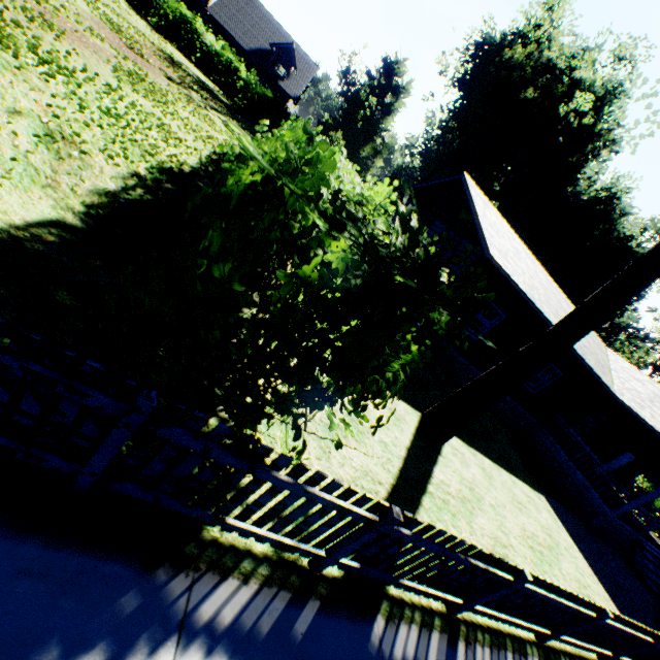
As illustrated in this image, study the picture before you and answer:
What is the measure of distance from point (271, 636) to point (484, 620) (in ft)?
13.3

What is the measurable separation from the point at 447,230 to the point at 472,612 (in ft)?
44.5

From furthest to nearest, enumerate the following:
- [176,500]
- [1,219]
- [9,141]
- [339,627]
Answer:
[9,141] > [1,219] > [339,627] > [176,500]

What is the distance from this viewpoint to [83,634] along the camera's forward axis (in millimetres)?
2115

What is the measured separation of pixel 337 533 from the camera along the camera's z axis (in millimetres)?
3402

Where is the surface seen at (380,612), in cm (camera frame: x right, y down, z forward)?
(57, 321, 376)

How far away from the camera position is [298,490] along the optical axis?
2.89m

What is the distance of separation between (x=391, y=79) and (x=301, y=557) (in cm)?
7837

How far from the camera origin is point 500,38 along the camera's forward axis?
30.5 m

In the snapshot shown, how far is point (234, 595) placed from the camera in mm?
2865

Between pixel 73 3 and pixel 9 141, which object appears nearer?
pixel 9 141

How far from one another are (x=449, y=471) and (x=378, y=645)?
5065mm

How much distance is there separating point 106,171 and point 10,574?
5.81 meters

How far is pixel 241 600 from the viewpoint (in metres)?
2.88

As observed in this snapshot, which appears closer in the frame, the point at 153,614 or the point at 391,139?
the point at 153,614

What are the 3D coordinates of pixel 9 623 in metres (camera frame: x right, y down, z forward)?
(-1.89, 1.73, 1.95)

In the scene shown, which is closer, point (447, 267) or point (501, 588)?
point (501, 588)

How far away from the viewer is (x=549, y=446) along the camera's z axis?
53.3ft

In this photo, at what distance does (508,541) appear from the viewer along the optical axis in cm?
755

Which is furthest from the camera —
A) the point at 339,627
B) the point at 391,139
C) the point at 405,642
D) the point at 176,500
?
the point at 391,139

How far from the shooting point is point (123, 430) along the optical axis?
229cm

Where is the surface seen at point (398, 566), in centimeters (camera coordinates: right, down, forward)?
(81, 280, 390)

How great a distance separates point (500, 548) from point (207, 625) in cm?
685
